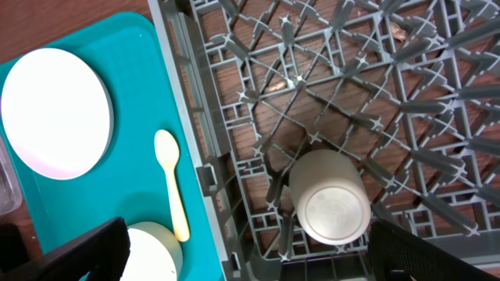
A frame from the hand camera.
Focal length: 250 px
Would the yellow spoon near (166, 144) take up more of the picture if it were relocated to the cup near (330, 200)'s position?
(A) yes
(B) no
(A)
If the photo is rotated 180 degrees, on which side of the yellow spoon near (166, 144) does the cup near (330, 200) appear, right or left?
(A) right
(B) left
(B)
If the camera were focused on the cup near (330, 200), would switching to the yellow spoon near (166, 144) mean focusing nearer?
(A) yes
(B) no
(B)
If the centre marker had to be moved to sit on the yellow spoon near (166, 144), should the marker go left or right?
(A) right
(B) left
(B)
If the cup near (330, 200) were moved across to the opposite side of the gripper, which way would it go in the image, left or right?
(A) right
(B) left
(B)
